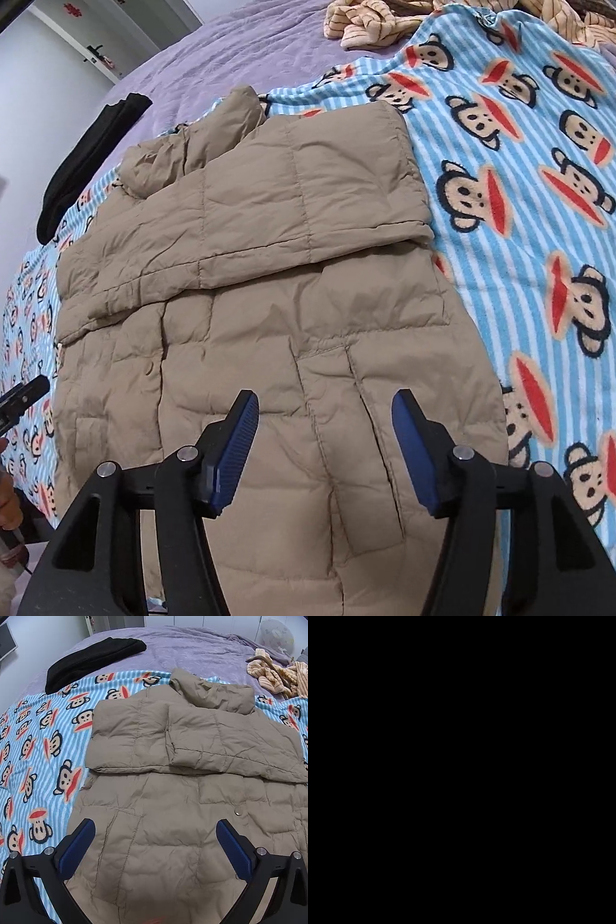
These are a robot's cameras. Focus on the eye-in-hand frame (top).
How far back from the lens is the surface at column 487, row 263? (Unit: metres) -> It's 0.198 metres away.
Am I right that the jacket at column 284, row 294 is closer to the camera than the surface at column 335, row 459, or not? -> no
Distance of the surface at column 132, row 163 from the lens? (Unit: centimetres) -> Close to 33.0 centimetres.
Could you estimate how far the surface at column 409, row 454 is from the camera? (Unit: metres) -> Depth: 0.085 metres.
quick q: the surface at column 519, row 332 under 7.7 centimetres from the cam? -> no
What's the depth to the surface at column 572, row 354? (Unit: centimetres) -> Roughly 15.0 centimetres from the viewpoint.
